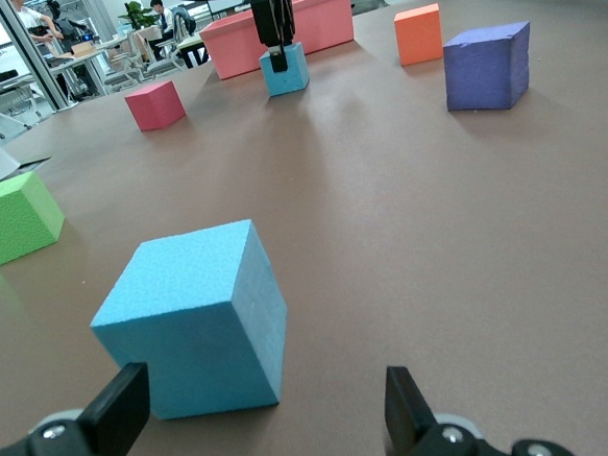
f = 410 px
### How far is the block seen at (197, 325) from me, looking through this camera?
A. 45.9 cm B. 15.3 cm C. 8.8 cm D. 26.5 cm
B. 15.3 cm

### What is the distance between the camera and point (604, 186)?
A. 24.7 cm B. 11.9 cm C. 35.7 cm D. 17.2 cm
A. 24.7 cm

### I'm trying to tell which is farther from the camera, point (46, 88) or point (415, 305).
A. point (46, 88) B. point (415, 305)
A. point (46, 88)

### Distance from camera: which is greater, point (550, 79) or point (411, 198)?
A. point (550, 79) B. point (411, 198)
A. point (550, 79)

